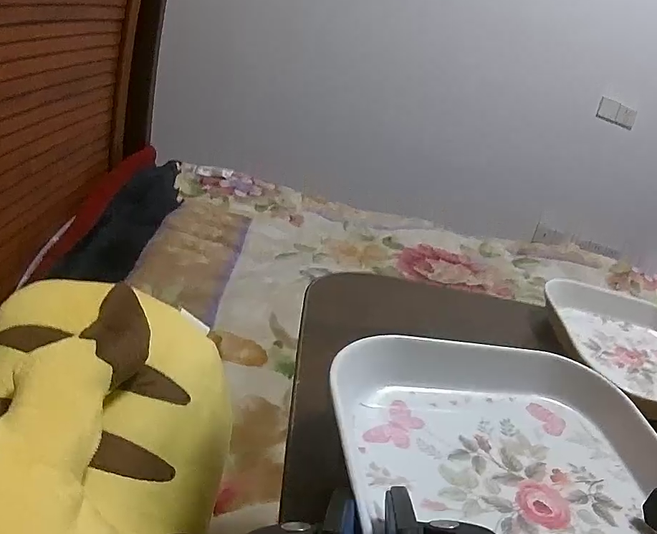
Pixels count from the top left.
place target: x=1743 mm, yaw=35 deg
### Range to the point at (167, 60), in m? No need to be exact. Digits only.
1.90

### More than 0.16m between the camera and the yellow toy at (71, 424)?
yep

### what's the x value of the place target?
1743 mm

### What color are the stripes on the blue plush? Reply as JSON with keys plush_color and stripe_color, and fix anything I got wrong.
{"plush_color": "yellow, not blue", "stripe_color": "brown"}

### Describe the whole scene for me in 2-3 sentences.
A dark tabletop with two white trays printed with pink flowers stands over a bed with floral bedding. A yellow plush with brown markings is at the left, near brown slatted wood and some dark and red fabric. Behind the bed is a plain pale wall with a switch plate on it, and the gripper's tips show at the bottom edge.

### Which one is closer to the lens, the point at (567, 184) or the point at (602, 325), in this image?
point at (602, 325)

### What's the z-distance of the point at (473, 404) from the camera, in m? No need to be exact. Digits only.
0.22

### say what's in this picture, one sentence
Two white floral trays sit on a dark brown table on a flower-patterned bed, with a yellow and brown plush toy on the left.

